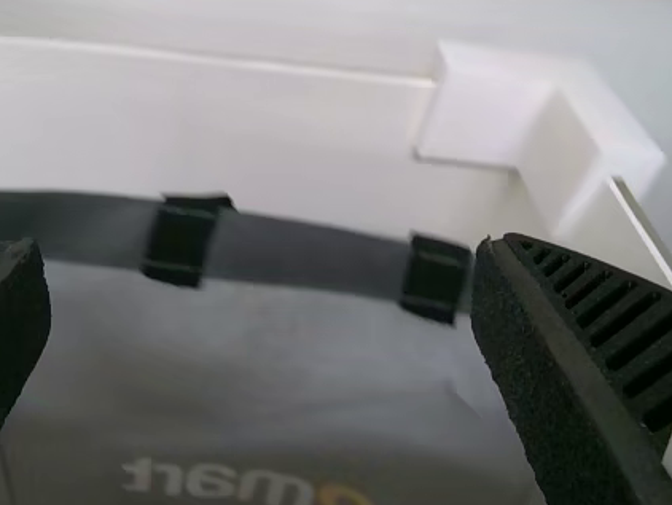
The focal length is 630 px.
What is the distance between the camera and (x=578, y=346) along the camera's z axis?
8.5 cm

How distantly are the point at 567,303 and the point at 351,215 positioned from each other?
0.333 m

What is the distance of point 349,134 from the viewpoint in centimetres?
37.7

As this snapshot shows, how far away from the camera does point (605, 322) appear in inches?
3.47

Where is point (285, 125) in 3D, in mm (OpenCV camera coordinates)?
(-30, -76, 369)

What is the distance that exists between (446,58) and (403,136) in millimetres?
54

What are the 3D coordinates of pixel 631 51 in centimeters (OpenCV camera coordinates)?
(26.4, -18.0, 55.9)

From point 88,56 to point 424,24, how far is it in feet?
0.970

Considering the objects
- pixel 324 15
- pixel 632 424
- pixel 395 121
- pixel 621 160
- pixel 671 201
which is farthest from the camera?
pixel 671 201

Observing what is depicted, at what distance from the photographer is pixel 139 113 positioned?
356mm

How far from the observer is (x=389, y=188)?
0.410m

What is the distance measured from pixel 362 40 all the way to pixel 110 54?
0.252m

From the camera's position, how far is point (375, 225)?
43.3 cm

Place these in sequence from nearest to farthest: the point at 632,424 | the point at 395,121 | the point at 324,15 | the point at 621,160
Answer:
the point at 632,424 → the point at 621,160 → the point at 395,121 → the point at 324,15

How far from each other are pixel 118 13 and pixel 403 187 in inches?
10.70

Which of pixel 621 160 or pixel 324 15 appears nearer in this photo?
pixel 621 160

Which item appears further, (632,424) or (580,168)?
(580,168)

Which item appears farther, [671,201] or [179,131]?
[671,201]

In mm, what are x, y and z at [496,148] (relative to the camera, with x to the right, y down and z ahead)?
(97, -63, 381)

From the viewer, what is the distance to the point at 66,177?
38.5cm

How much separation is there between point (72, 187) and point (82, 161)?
0.023m

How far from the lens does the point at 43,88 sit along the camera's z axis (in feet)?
1.112

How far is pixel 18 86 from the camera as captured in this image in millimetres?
337
